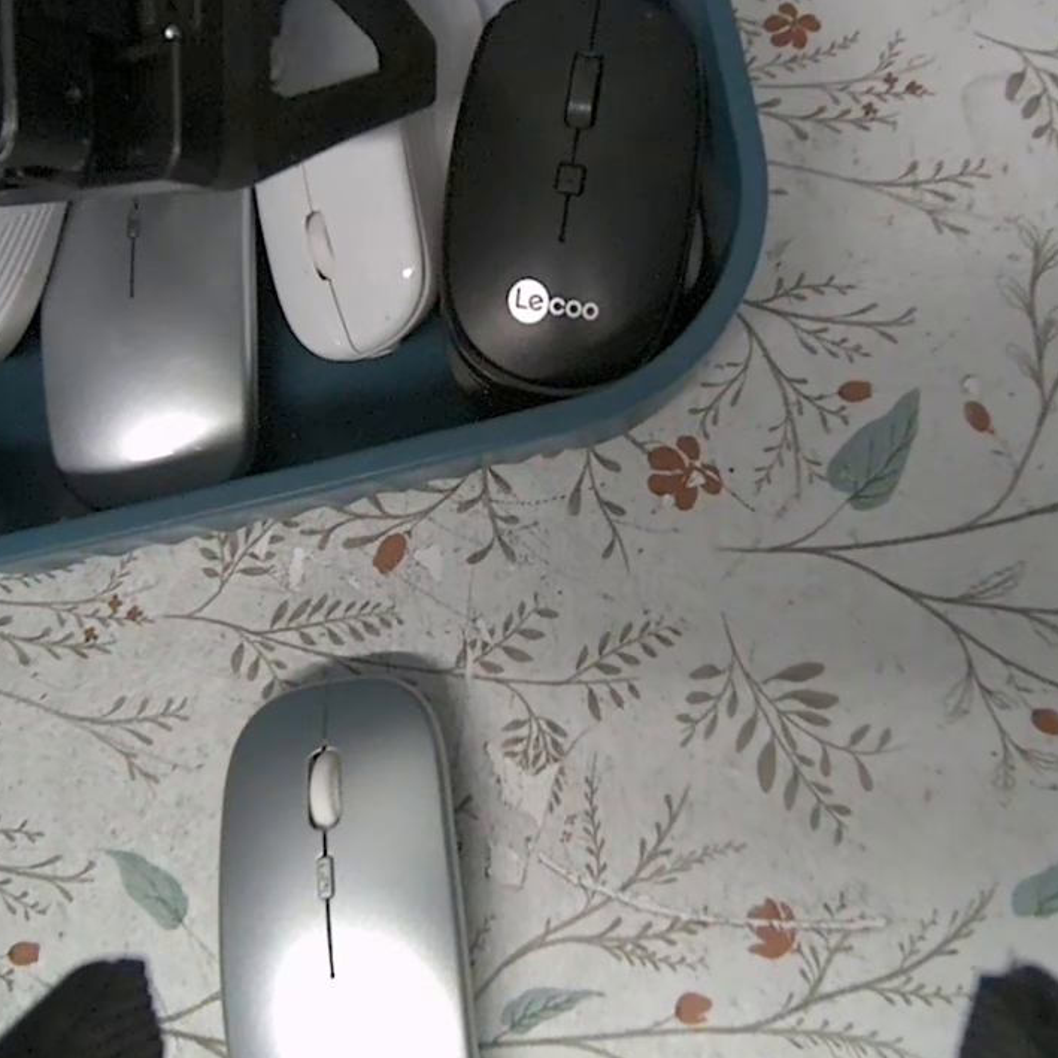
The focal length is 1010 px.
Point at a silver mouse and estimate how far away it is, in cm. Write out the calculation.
Location: (346, 948)
Edges: (221, 963), (463, 941)
Apparent span = √((463 - 221)² + (963 - 941)²) = 243 px
Physical span ≈ 5.5 cm
Distance from the camera = focal length × physical span / apparent span = 1010 × 5.5 / 243 = 22.9 cm
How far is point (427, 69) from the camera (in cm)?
22.6
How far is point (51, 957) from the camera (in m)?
0.254
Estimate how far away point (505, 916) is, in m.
0.244
